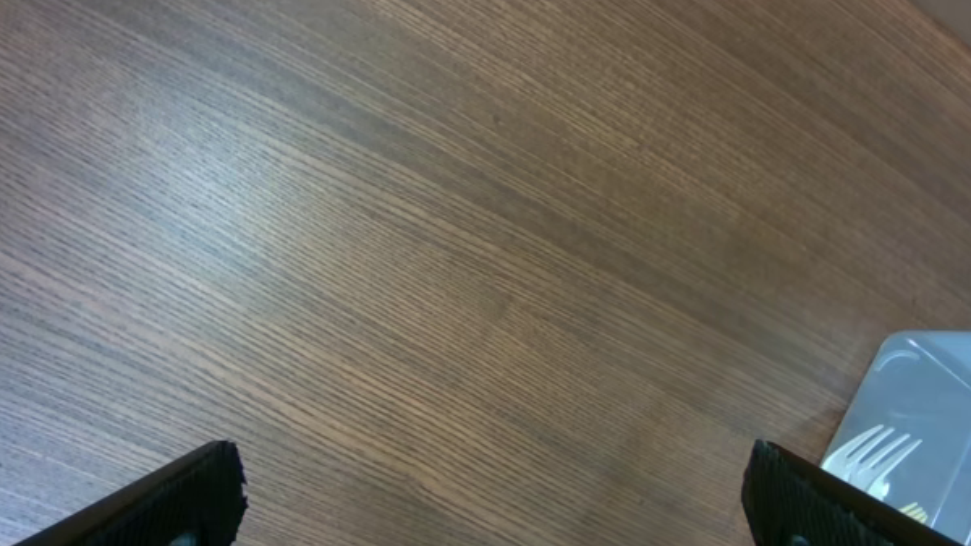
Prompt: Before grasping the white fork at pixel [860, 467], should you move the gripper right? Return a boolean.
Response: true

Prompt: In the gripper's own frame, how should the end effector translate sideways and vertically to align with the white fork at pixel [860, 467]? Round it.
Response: Right: 20 centimeters, down: 15 centimeters.

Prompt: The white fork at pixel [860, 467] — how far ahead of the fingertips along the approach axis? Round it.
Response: Approx. 15 centimeters.

